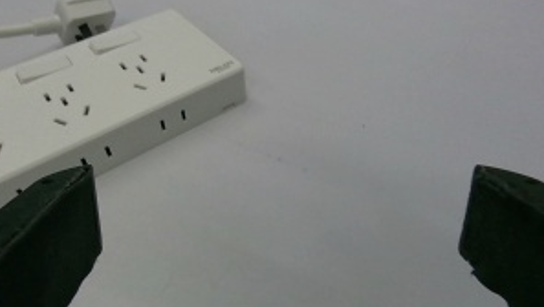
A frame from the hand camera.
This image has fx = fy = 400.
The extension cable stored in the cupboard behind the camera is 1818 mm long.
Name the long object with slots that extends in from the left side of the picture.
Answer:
It is a power strip with several outlets.
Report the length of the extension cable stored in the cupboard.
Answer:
1818 mm
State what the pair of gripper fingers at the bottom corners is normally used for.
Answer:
They are used for grasping and holding objects.
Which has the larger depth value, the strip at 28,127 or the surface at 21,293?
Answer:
the strip at 28,127
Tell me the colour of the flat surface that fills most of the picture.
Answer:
The surface is a pale grey.
